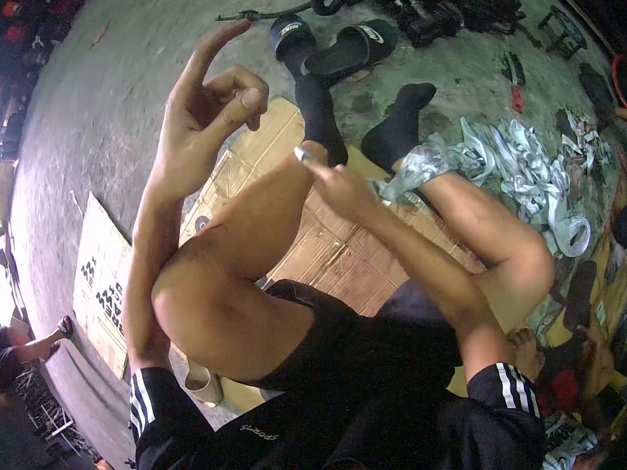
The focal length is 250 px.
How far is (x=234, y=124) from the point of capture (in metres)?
0.17

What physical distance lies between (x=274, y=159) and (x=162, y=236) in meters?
0.42

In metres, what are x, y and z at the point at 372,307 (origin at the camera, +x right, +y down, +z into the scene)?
(0.147, 0.176, 0.577)

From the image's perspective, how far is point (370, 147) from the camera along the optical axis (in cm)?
56.5

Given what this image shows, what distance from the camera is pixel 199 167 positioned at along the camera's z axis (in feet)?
0.59

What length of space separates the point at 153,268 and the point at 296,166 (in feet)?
0.93

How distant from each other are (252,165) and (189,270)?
0.42m

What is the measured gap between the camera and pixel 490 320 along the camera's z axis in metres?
0.28

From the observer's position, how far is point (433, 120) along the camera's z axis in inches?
20.89

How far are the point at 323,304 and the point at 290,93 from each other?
20.94 inches

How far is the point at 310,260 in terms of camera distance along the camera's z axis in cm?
60.3

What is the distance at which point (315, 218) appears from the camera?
0.60 m

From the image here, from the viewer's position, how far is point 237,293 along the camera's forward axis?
27.1cm

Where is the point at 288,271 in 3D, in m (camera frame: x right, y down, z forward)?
(-0.062, 0.091, 0.612)

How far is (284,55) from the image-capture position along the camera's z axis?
57.3 centimetres

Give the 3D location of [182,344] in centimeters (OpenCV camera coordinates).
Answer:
(-14.5, 12.3, 22.8)
